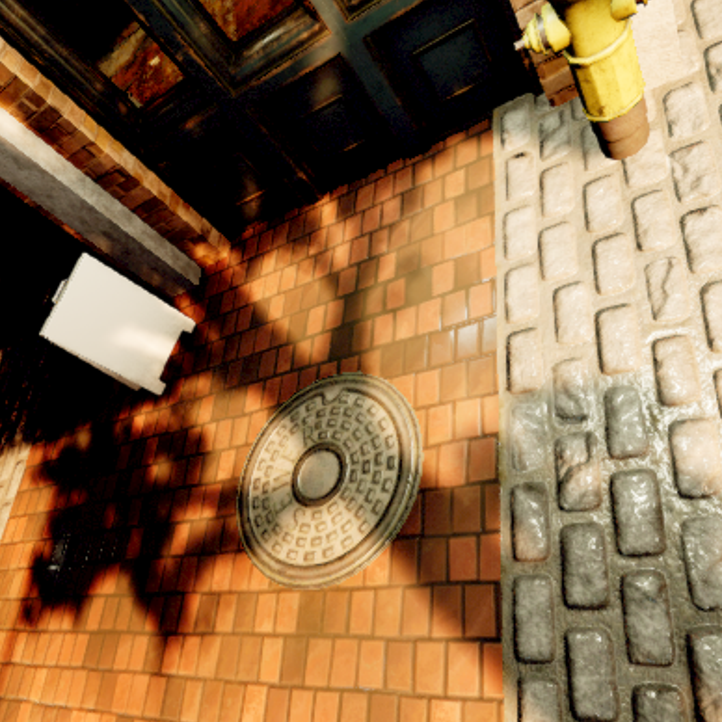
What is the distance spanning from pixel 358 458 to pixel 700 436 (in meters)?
1.34

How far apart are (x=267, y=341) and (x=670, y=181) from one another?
7.00 feet

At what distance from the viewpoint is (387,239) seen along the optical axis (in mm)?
3363

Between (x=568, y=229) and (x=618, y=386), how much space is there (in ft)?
2.66

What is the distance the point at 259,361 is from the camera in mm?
3475

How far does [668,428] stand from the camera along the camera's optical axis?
6.64 feet

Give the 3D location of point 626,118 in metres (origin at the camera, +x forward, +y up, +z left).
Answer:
(2.54, 0.94, -1.05)

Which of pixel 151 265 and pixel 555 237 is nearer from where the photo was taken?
pixel 555 237

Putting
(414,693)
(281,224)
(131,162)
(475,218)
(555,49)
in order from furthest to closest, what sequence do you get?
(281,224) > (131,162) > (475,218) > (555,49) > (414,693)

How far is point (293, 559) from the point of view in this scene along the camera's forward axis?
2.58 m

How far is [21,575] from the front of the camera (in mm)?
3794

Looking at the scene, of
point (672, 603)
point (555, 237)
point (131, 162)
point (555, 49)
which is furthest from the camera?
point (131, 162)

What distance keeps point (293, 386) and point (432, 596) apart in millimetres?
1414

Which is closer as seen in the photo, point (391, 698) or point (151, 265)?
point (391, 698)

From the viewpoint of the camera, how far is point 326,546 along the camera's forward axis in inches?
99.0

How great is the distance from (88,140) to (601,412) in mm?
3052

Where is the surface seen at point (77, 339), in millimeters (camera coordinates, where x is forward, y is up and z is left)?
(3518, 106, 1670)

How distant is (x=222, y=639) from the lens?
264 centimetres

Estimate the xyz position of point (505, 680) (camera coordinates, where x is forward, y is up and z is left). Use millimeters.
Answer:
(1883, -1076, -485)

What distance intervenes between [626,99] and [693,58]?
1.84 ft

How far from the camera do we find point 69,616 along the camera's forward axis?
3319 mm

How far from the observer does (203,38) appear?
3.14 meters

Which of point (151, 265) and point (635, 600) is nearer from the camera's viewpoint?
point (635, 600)
